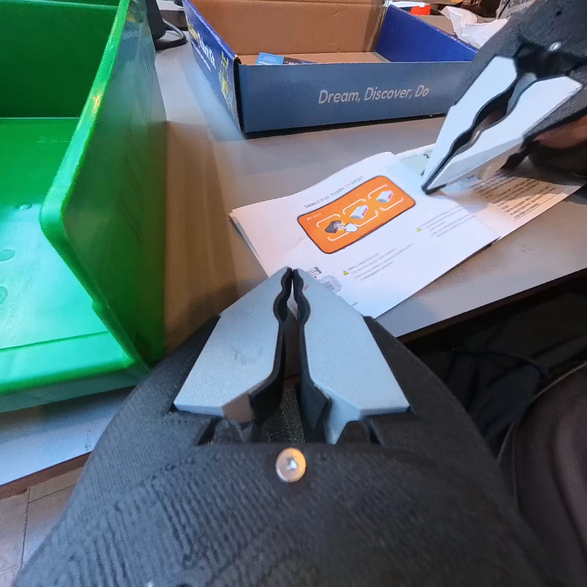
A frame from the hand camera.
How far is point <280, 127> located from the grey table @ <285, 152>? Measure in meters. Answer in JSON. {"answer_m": 0.035}
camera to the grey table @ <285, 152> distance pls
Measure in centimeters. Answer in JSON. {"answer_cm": 25.4}
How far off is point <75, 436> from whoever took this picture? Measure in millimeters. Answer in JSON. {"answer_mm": 115}
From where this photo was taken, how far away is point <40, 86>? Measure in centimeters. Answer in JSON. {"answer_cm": 22.0}
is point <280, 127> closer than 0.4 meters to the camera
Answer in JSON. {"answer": true}
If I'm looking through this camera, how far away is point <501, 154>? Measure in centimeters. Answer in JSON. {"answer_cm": 18.4}
